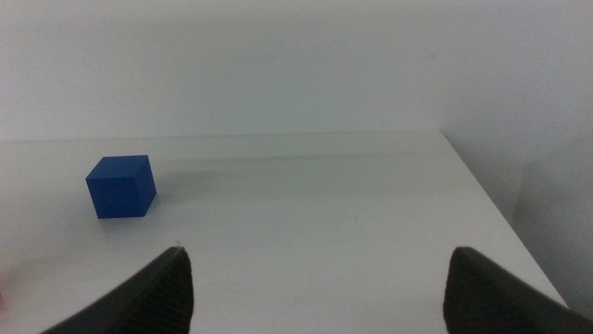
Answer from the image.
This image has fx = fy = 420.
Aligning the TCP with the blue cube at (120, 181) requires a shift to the left.
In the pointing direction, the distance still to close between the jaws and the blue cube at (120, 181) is 0.300m.
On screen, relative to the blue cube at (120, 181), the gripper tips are lower.
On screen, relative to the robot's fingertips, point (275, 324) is lower.
